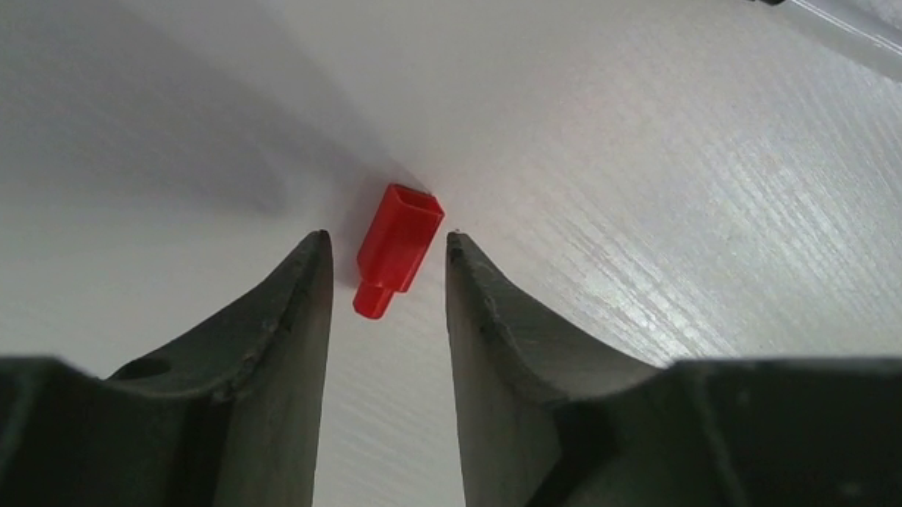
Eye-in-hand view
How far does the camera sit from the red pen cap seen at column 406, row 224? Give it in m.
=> about 0.152 meters
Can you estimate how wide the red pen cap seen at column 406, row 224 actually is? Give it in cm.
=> about 1.5 centimeters
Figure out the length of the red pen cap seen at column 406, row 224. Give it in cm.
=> about 3.5 centimeters
